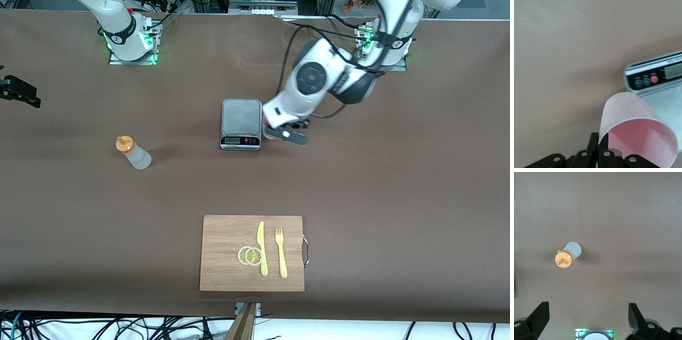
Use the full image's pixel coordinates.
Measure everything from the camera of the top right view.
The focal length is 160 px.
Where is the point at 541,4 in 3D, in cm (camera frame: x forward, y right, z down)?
(25.3, -8.9, -12.6)

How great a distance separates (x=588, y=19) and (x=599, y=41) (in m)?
0.040

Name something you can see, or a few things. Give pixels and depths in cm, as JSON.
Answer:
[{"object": "pink cup", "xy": [638, 134], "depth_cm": 19.7}]

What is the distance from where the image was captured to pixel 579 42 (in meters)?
0.272

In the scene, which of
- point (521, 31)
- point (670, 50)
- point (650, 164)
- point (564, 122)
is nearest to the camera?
point (650, 164)

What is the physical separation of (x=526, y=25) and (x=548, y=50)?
51mm

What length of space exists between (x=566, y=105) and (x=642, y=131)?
0.157 metres

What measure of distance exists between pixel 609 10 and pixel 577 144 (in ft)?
0.867

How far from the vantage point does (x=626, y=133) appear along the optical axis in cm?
20.6

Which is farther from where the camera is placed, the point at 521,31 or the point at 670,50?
the point at 670,50

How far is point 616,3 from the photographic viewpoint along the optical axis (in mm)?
259

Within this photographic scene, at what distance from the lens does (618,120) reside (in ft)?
0.438

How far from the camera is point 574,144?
32.4 cm

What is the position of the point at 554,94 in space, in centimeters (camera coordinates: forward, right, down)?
(29.3, -7.9, 1.9)

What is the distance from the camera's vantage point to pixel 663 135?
16.0 centimetres

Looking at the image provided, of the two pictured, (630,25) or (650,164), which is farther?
(630,25)

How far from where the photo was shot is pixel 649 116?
133 mm

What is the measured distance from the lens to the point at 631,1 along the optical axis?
260 millimetres
